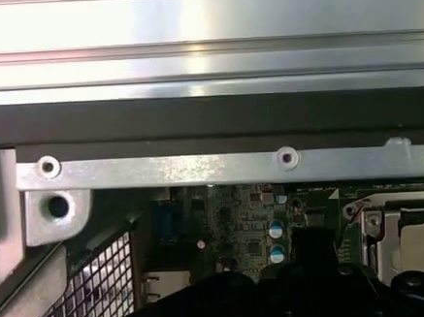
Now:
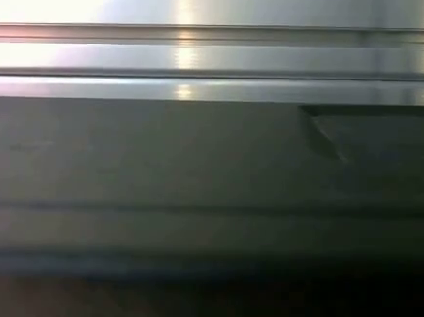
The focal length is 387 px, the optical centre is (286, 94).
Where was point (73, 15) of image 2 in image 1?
[239, 31]
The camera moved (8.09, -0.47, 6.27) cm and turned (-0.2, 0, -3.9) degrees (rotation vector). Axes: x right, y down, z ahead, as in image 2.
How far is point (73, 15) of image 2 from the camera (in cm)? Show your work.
In image 1: (239, 31)
Lens distortion: small
Corrected for the turn = (239, 31) rotated by (0.2, 0, 3.9) degrees = (243, 27)
Shift in x = 243 − 73 = 170 px
Pixels from centre = 243 − 286 = -43 px
Depth = (focal length × move right − pixels from centre × move ahead) / shift = (387 × 8.09 − (-43) × 6.27) / 170 = (3130.83 − (-269.61)) / 170 = 3400.44 / 170 = 20.0 cm
